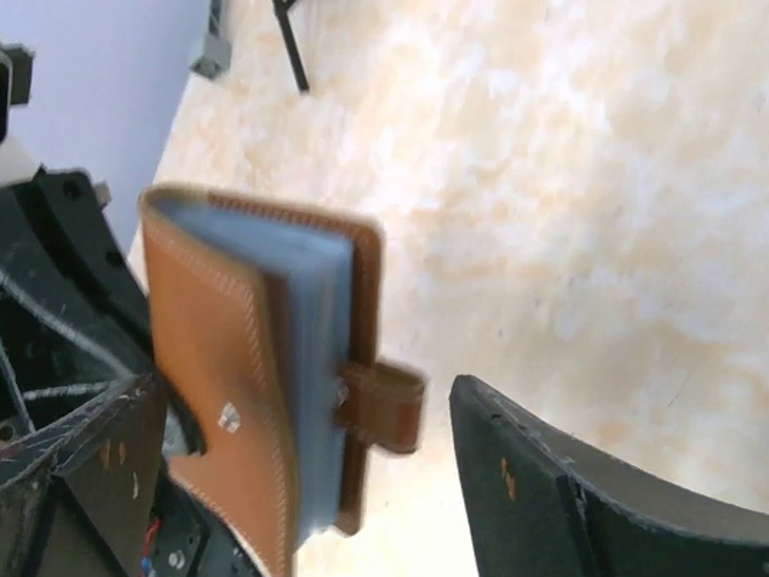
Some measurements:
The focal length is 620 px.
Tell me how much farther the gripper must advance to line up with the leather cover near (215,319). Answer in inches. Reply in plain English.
The along-axis distance from the fingertips to the leather cover near (215,319) works out to 0.7 in.
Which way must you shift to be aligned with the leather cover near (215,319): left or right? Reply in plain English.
To bring the tool in line with the leather cover near (215,319), nudge it left.
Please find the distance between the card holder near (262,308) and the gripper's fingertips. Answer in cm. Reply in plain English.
The separation between the fingertips and the card holder near (262,308) measures 2.2 cm.
